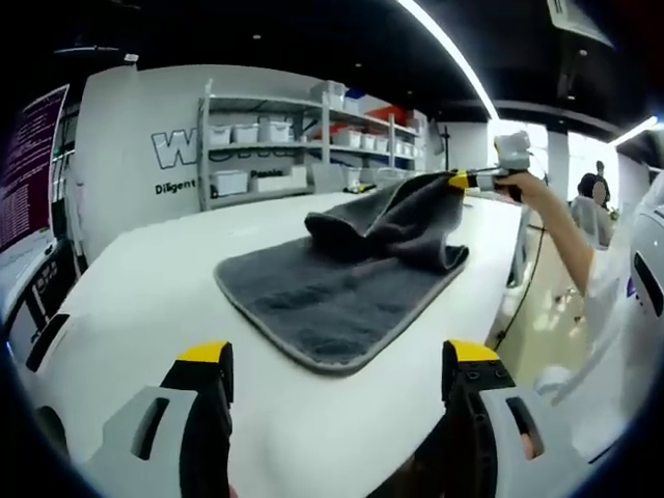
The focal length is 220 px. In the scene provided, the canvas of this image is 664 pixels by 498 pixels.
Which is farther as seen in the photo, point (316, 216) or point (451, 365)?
point (316, 216)

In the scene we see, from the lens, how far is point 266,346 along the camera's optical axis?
19.4cm

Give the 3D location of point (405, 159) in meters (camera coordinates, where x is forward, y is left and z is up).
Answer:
(4.559, -1.556, 2.014)

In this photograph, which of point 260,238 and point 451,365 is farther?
point 260,238

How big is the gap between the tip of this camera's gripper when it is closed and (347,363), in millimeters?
66

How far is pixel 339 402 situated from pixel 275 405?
49mm

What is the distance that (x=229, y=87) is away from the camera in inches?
82.23

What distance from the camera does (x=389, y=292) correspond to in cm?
27.8

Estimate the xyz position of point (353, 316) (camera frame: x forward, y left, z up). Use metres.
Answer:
(0.231, -0.018, -0.075)

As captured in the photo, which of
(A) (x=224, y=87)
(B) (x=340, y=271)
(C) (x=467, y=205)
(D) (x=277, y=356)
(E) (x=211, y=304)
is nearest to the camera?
(D) (x=277, y=356)

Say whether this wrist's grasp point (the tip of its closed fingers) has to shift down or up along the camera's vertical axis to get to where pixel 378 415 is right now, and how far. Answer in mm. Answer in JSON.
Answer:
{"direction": "down", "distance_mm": 71}

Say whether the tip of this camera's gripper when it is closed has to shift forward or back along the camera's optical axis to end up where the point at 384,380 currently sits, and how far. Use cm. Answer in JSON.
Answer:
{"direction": "forward", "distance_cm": 3.2}

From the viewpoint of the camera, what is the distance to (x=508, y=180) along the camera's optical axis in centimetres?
30.3

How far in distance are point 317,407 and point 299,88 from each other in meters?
3.751

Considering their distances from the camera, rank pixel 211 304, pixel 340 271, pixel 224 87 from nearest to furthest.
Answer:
1. pixel 211 304
2. pixel 340 271
3. pixel 224 87

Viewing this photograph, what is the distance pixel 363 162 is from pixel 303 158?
4.659 ft

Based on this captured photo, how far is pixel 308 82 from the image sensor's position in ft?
9.291

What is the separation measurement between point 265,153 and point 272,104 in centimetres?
72.5

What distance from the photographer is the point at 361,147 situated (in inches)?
124.79

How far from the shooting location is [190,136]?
1980 millimetres

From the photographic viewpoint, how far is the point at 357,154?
3.746 meters

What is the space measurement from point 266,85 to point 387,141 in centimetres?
225.4

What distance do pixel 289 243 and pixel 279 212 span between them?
44.9 centimetres

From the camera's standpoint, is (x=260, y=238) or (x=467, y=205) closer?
(x=260, y=238)

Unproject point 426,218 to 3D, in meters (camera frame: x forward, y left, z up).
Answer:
(0.390, -0.170, 0.056)

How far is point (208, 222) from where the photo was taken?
2.438 feet

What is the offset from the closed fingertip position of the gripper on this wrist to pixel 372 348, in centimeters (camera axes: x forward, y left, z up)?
(6.2, -3.6, -4.2)
